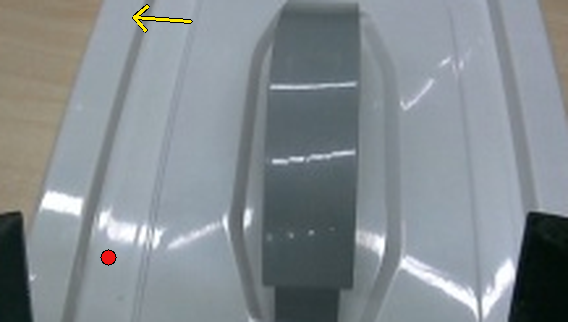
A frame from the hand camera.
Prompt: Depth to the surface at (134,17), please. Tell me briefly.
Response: 22.5 centimetres from the camera.

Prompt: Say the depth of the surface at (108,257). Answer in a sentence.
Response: The depth is 17.3 centimetres.

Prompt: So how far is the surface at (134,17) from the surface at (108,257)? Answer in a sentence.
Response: My estimate is 10.3 centimetres.

